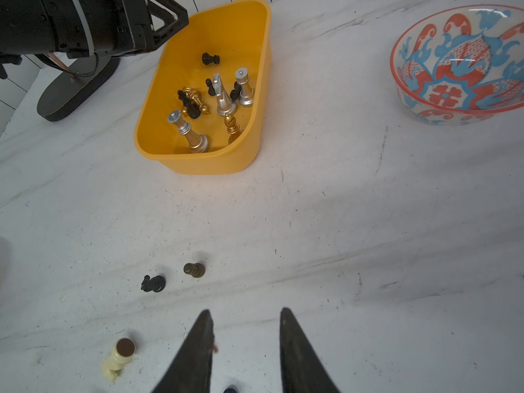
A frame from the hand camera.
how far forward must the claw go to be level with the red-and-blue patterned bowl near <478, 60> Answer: ~7.7 inches.
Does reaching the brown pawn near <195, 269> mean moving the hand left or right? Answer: Left.
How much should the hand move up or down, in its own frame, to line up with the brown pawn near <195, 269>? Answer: 3.4 inches down.
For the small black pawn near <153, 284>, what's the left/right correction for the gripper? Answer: 4.2 inches left.
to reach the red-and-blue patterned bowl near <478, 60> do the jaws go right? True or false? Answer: True.
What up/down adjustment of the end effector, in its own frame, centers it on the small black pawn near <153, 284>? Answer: 4.4 inches down.
